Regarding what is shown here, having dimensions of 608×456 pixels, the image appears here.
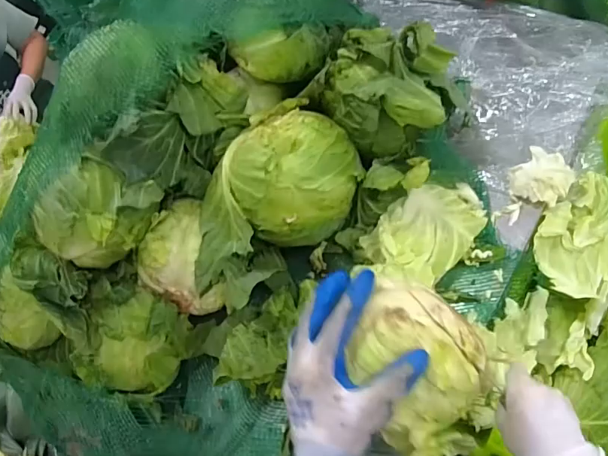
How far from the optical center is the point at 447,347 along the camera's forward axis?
1.138 feet

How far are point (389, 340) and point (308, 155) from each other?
21.5cm

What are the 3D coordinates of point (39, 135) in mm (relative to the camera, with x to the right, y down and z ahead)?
(-326, -117, 486)

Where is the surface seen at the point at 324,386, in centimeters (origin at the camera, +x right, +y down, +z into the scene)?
(1.3, 11.9, 33.7)

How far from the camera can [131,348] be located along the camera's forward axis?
52.2 cm

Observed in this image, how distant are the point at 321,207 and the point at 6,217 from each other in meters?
0.39

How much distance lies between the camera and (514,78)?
56.4cm

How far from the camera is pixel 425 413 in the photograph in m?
0.35

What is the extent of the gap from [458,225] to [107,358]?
0.45 meters

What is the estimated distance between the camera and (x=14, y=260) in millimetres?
491

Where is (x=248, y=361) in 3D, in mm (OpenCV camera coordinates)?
(-66, 147, 504)

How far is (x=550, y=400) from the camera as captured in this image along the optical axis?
0.33 m

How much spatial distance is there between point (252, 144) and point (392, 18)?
442 millimetres

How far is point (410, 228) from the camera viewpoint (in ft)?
1.75

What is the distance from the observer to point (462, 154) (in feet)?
1.87

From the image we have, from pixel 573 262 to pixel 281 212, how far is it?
1.181ft

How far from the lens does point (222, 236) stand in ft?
1.73
